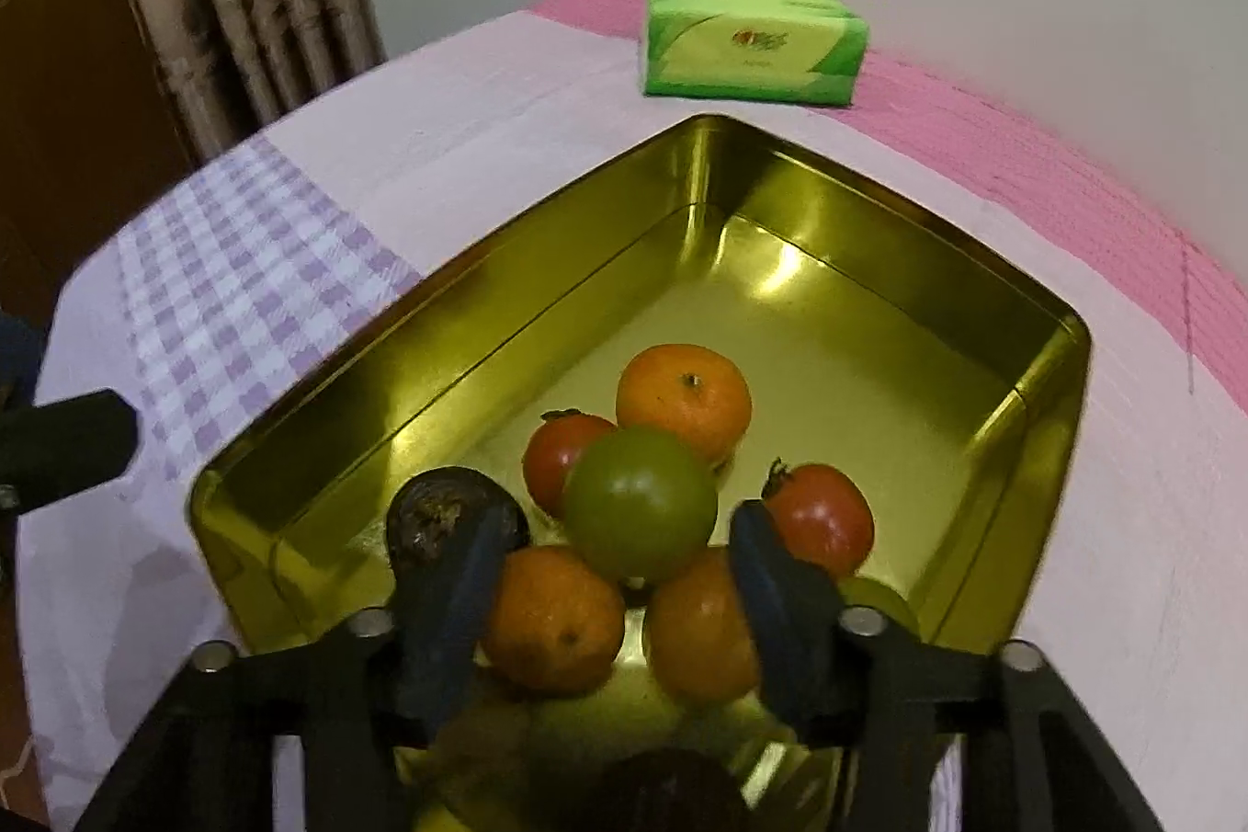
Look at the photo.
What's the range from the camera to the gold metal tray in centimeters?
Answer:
19 cm
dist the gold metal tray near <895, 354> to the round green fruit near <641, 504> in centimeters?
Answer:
13 cm
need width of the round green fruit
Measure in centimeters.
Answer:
3 cm
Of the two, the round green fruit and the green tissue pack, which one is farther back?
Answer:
The green tissue pack
